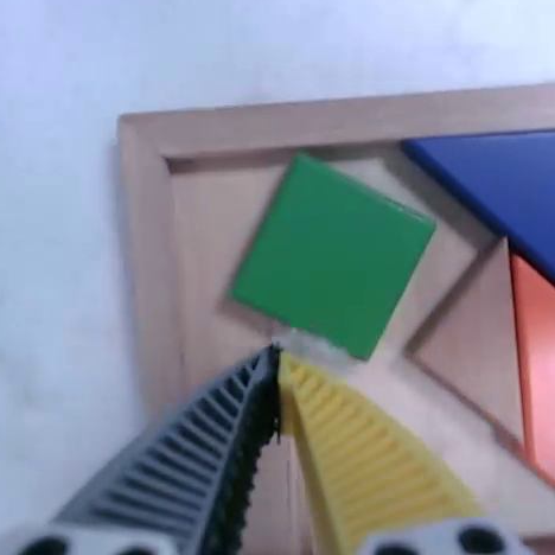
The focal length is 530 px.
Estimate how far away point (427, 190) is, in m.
0.13
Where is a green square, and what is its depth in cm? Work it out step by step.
Pixel: (333, 265)
Edges: (260, 221), (403, 294)
Span in the image = √((403 − 260)² + (294 − 221)²) = 161 px
Physical span ≈ 3.7 cm
Distance from the camera = focal length × physical span ÷ span in the image = 530 × 3.7 ÷ 161 = 12.2 cm
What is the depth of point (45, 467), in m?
0.13
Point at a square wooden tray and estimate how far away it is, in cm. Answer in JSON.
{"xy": [145, 248], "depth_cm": 12.4}
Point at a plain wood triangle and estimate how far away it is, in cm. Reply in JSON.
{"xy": [478, 348], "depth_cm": 12.5}
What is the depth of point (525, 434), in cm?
12.6
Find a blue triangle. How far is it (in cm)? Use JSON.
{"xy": [541, 204], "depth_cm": 12.2}
